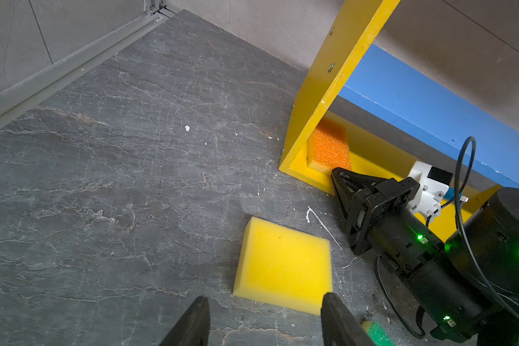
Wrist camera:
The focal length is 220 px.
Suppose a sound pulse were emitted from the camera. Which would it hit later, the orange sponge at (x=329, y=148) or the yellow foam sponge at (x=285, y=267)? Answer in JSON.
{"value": "the orange sponge"}

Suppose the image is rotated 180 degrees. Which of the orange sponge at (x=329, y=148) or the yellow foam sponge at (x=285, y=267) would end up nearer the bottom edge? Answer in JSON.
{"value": "the orange sponge"}

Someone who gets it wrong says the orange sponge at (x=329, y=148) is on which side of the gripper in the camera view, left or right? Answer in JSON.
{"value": "left"}

